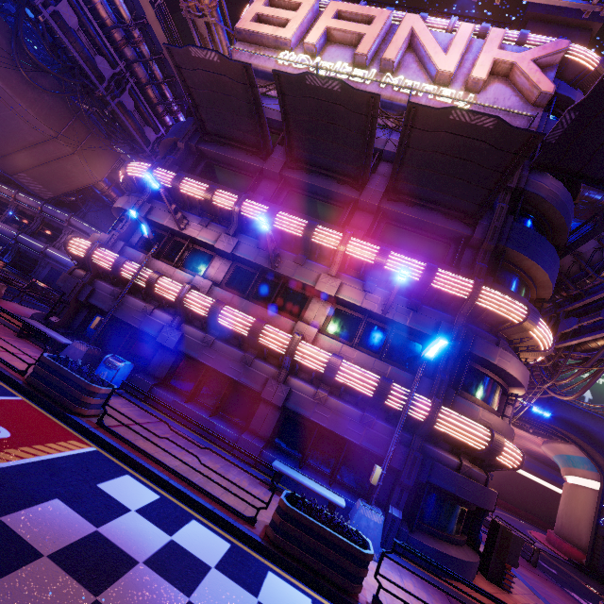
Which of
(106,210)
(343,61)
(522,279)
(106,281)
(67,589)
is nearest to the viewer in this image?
(67,589)

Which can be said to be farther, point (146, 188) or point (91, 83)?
point (91, 83)

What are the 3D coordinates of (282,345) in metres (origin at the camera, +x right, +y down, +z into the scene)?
(-0.71, 1.61, 11.07)

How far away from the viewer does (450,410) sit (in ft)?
33.0

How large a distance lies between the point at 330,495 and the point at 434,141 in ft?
39.9

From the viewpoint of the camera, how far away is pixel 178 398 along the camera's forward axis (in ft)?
38.9

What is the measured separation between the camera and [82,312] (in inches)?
543

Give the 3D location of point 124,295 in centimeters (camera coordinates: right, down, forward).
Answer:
(-721, -25, 1223)

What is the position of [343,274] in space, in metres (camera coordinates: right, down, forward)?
(1.71, -1.16, 12.60)

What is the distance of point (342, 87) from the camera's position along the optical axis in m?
10.2

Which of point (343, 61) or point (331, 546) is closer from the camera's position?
point (331, 546)

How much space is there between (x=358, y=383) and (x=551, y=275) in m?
9.85

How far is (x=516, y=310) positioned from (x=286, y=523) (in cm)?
1022

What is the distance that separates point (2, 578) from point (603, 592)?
37.4 m

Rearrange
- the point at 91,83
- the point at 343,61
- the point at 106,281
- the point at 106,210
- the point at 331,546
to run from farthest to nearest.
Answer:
the point at 106,210 > the point at 91,83 > the point at 343,61 > the point at 106,281 > the point at 331,546

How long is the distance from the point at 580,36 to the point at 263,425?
27.9 m

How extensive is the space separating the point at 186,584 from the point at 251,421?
690cm

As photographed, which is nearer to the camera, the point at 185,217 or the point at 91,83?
the point at 185,217

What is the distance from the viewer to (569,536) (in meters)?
33.8

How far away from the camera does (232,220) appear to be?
13.5 meters

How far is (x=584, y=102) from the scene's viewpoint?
1014cm

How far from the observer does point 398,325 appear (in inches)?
468

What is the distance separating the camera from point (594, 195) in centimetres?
4159
